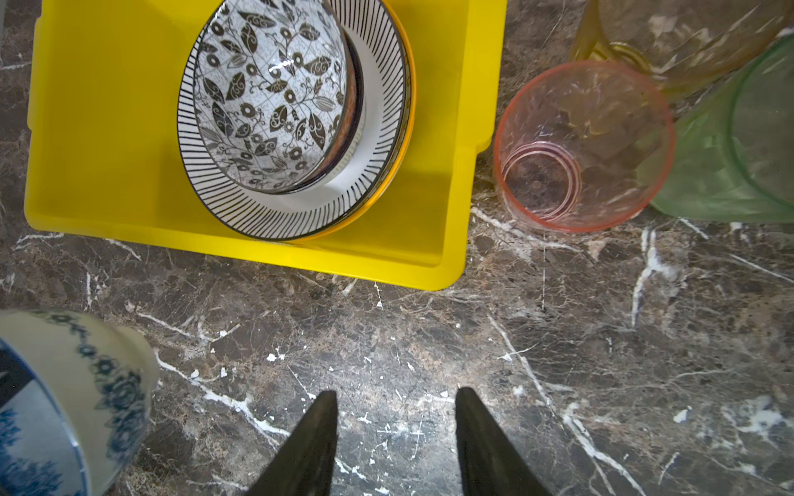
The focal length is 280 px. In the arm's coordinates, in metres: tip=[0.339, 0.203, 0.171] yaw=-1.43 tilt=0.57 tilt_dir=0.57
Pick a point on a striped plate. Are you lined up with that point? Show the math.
Striped plate: at (275, 219)
Going straight down, the gripper lands at: (439, 313)
Gap right in the picture ≈ -0.128 m
Gap up in the picture ≈ 0.077 m
Picture right, in the arm's axes = (cos(yaw), sin(yaw)) = (cos(-1.43), sin(-1.43)) = (0.140, -0.990)
Picture up, in the arm's axes = (-sin(yaw), cos(yaw)) = (0.990, 0.140)
Move = gap right × picture right + gap up × picture up = -0.128 × (0.140, -0.990) + 0.077 × (0.990, 0.140) = (0.058, 0.138) m
New position = tip + move = (0.339, 0.203) + (0.058, 0.138) = (0.397, 0.341) m
Length of the move = √(0.058² + 0.138²) = 0.150 m
Lined up (within 0.02 m)? 0.150 ≥ 0.02, so no
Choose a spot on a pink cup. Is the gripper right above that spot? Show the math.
Pink cup: at (580, 146)
Going straight down, the gripper lands at: (439, 313)
Gap right in the picture ≈ 0.110 m
Gap up in the picture ≈ 0.126 m
Picture right, in the arm's axes = (cos(yaw), sin(yaw)) = (cos(-1.43), sin(-1.43)) = (0.140, -0.990)
Picture up, in the arm's axes = (-sin(yaw), cos(yaw)) = (0.990, 0.140)
Move = gap right × picture right + gap up × picture up = 0.110 × (0.140, -0.990) + 0.126 × (0.990, 0.140) = (0.140, -0.091) m
New position = tip + move = (0.339, 0.203) + (0.140, -0.091) = (0.479, 0.112) m
Length of the move = √(0.140² + (-0.091)²) = 0.167 m
Lined up (within 0.02 m)? 0.167 ≥ 0.02, so no
